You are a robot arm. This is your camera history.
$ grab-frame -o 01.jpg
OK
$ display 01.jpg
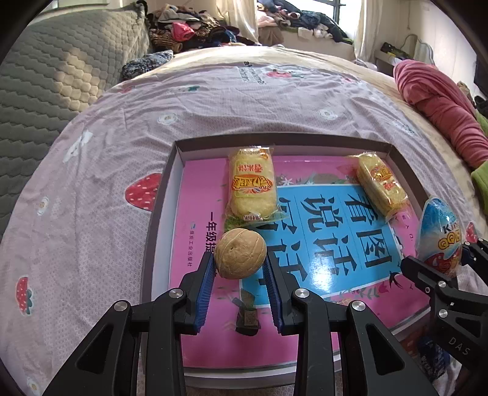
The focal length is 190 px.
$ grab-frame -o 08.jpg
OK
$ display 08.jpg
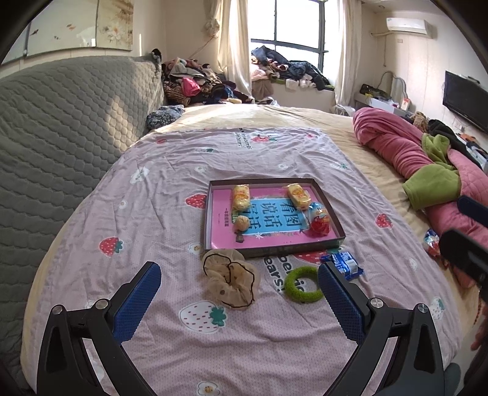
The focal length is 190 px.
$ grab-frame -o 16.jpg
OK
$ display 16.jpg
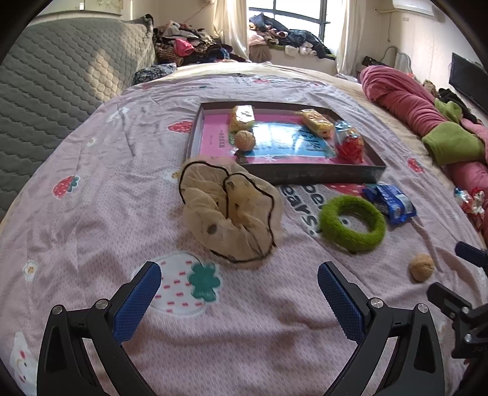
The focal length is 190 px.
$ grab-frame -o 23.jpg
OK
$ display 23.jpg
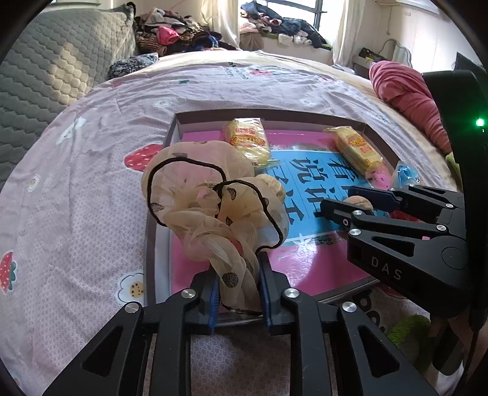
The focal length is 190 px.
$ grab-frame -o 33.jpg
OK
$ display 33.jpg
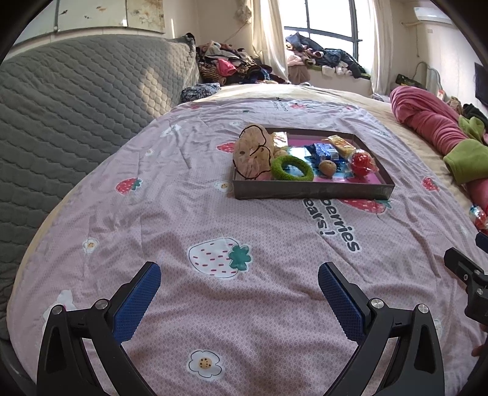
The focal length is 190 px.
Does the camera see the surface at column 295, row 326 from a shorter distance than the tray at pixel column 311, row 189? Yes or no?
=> Yes.
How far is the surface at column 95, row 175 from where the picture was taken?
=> 39.7 cm.
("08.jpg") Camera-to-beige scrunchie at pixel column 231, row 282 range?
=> 30.5 cm.
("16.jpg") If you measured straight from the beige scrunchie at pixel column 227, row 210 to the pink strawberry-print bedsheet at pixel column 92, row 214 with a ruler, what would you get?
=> 17.6 cm.
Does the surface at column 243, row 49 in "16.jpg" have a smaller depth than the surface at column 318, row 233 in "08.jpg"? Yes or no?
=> No.
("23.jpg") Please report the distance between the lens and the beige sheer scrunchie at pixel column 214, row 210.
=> 10.0 cm.
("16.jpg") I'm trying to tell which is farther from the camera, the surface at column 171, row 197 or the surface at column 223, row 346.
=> The surface at column 171, row 197.
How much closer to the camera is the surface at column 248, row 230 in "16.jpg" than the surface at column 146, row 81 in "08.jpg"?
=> 86.0 cm.
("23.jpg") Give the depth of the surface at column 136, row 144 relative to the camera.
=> 21.2 cm.
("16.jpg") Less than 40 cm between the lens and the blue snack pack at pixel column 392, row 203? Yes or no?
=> Yes.
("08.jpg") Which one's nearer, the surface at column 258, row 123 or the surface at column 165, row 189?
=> The surface at column 165, row 189.
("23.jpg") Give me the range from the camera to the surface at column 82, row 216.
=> 14.1 cm.
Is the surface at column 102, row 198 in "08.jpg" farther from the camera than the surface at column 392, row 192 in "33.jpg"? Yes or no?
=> Yes.
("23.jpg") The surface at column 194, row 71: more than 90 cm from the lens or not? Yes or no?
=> No.
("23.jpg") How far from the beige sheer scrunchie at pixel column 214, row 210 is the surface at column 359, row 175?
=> 20.0 cm.
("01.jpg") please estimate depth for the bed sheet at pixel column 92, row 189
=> 19.9 cm.
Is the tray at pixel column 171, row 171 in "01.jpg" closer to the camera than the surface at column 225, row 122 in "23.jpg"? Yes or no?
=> Yes.
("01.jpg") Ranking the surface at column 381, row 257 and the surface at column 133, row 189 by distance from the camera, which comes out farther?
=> The surface at column 133, row 189.
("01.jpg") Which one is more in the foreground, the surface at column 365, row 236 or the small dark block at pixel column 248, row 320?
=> The small dark block at pixel column 248, row 320.
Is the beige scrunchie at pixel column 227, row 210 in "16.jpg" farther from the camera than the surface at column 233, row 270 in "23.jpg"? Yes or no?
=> Yes.
